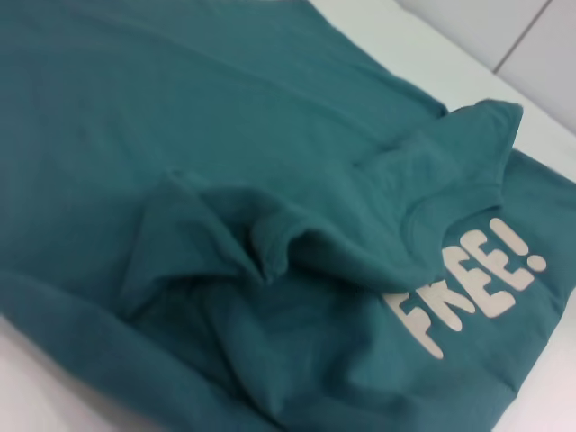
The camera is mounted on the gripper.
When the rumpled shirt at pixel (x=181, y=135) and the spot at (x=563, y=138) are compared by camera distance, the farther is the spot at (x=563, y=138).
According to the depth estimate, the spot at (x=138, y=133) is 33.9 centimetres from the camera.
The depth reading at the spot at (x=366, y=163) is 43.6 centimetres.
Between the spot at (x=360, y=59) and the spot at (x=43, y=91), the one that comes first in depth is the spot at (x=43, y=91).
